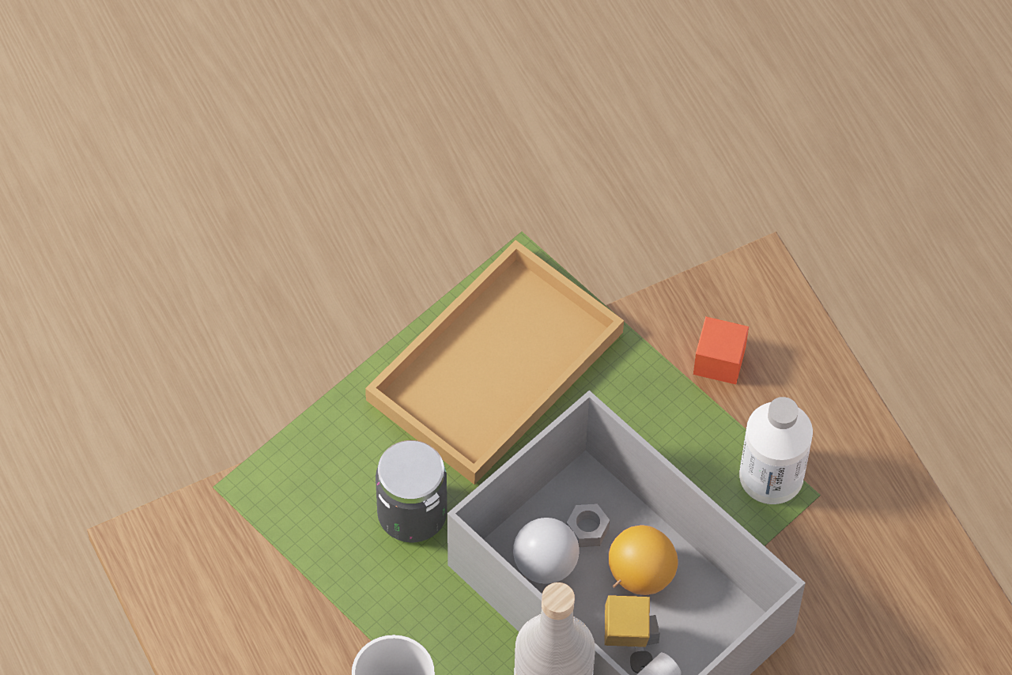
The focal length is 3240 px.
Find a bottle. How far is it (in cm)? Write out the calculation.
Location: (775, 451)
Endpoints: (744, 444), (808, 456)
Size in the image = sqrt((808 - 744)^2 + (456 - 444)^2) = 65 px
Actual size ≈ 6.6 cm
Distance = focal length * actual size / size in the image = 3240 * 6.6 / 65 = 329.0 cm
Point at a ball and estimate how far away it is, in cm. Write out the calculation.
Location: (545, 550)
Endpoints: (517, 565), (574, 536)
Size in the image = sqrt((574 - 517)^2 + (565 - 536)^2) = 64 px
Actual size ≈ 6.4 cm
Distance = focal length * actual size / size in the image = 3240 * 6.4 / 64 = 324.0 cm
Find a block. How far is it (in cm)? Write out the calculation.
Location: (627, 620)
Endpoints: (626, 646), (628, 596)
Size in the image = sqrt((628 - 626)^2 + (646 - 596)^2) = 50 px
Actual size ≈ 5.0 cm
Distance = focal length * actual size / size in the image = 3240 * 5.0 / 50 = 324.0 cm
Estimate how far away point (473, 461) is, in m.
3.38
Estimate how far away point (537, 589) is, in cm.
331.2
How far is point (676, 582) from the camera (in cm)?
331.7
